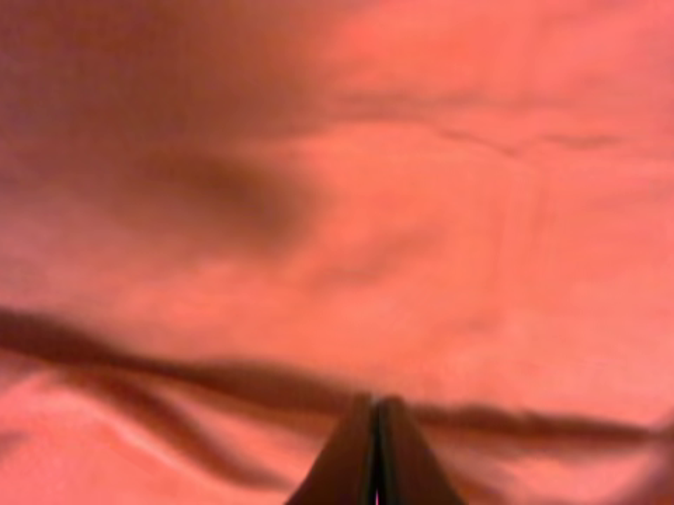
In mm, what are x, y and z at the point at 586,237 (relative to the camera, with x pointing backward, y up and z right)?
(-135, 5, 77)

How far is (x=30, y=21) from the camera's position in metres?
0.12

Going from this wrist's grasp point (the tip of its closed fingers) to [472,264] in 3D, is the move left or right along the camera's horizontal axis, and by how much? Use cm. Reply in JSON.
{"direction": "right", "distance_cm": 3.4}

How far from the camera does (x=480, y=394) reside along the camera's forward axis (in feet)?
0.47

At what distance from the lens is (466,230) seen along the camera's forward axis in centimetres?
13.4

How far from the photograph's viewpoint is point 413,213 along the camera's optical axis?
0.435 ft

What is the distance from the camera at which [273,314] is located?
0.456 feet

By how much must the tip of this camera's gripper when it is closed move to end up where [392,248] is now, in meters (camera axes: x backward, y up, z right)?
(-0.041, 0.036, 0.009)

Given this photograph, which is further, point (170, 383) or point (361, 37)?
point (170, 383)

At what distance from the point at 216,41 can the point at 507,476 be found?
161 millimetres

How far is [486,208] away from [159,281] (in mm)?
98

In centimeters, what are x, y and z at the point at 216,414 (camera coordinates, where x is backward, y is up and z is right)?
(-14.6, -5.1, -3.7)

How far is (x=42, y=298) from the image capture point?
13.8 cm

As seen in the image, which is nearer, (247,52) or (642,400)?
(247,52)

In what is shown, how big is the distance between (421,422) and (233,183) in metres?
0.10

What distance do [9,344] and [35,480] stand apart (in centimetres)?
4.6

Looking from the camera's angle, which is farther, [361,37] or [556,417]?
[556,417]

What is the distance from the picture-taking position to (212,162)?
0.425 feet

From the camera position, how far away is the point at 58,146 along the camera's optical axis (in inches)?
5.07

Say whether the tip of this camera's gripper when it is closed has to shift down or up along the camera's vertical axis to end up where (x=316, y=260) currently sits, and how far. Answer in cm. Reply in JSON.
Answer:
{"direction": "up", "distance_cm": 3.2}

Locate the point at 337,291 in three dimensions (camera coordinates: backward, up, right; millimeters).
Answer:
(-138, -12, 1)

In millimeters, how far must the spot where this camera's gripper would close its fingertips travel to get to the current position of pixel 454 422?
65

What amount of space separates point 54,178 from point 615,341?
17.6 cm

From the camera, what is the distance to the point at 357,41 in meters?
0.12

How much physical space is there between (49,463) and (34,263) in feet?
0.21
